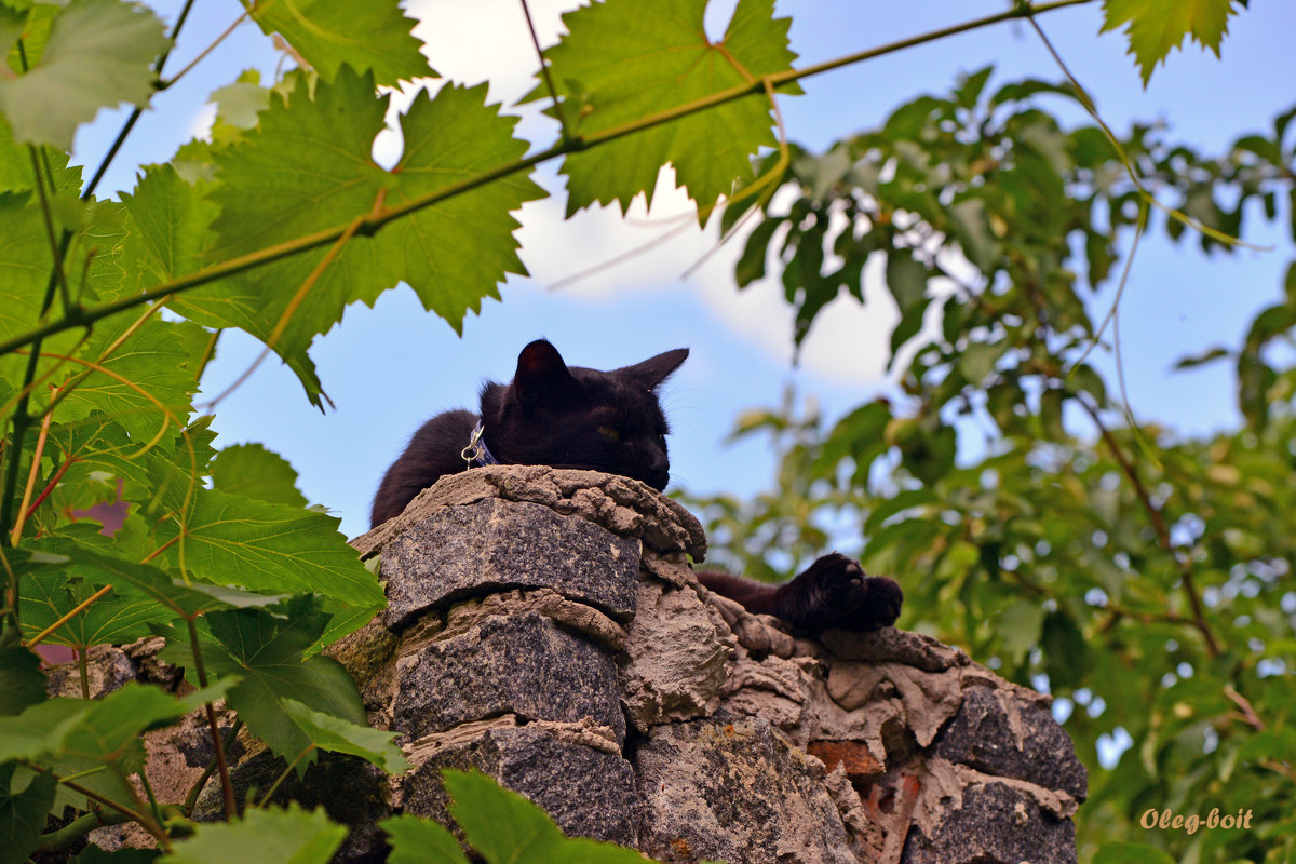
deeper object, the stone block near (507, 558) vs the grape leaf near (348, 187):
The stone block.
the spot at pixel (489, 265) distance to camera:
60.5 cm.
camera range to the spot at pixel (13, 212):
59.7 cm.
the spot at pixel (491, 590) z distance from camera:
74.3 cm.
